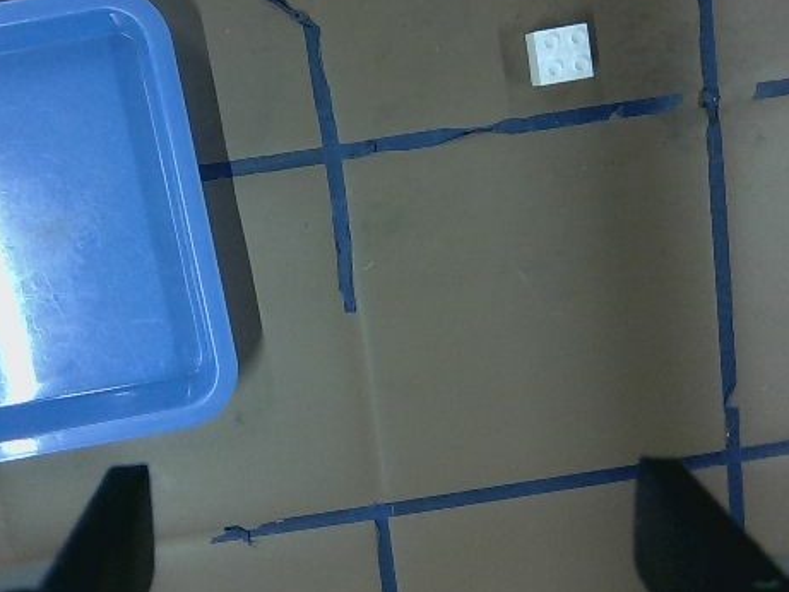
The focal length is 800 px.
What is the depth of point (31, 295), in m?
0.495
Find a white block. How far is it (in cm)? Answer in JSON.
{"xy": [560, 55], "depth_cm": 46.5}
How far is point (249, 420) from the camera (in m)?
0.512
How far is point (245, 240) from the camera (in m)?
0.495
